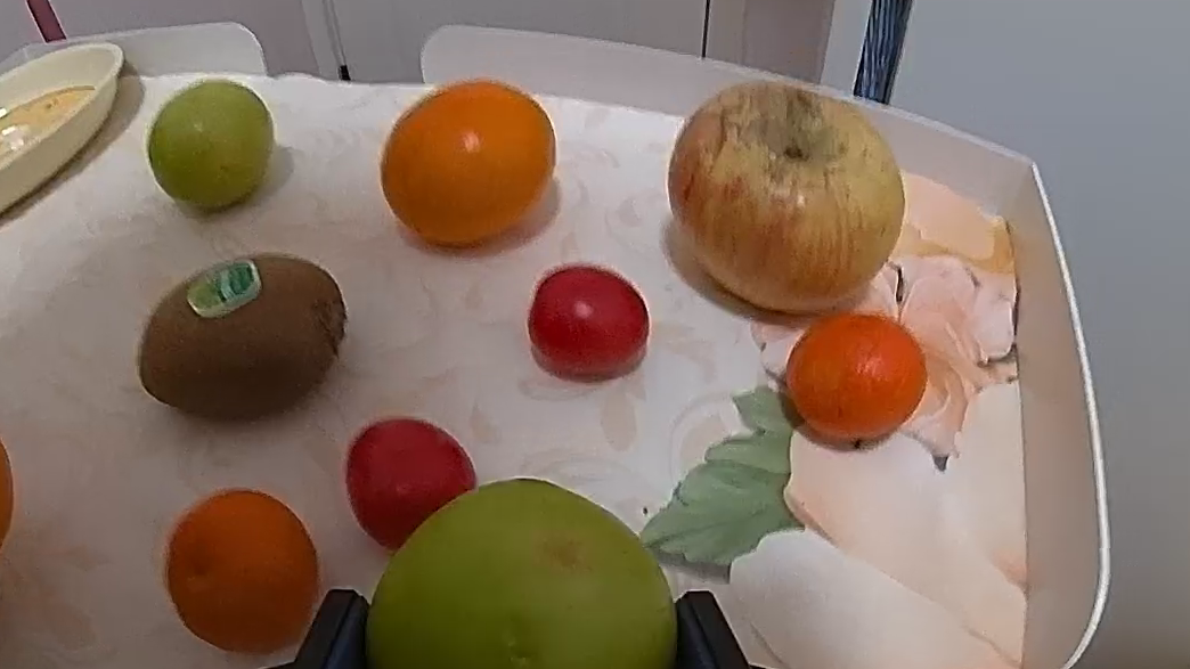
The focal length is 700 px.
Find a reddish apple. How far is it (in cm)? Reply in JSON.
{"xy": [585, 320], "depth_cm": 18.2}
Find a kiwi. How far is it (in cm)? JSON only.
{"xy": [243, 336], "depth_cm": 17.2}
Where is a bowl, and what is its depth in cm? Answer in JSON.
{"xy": [22, 125], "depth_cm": 35.1}
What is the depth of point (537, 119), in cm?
20.9
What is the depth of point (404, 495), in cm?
15.2
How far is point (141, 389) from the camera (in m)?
0.205
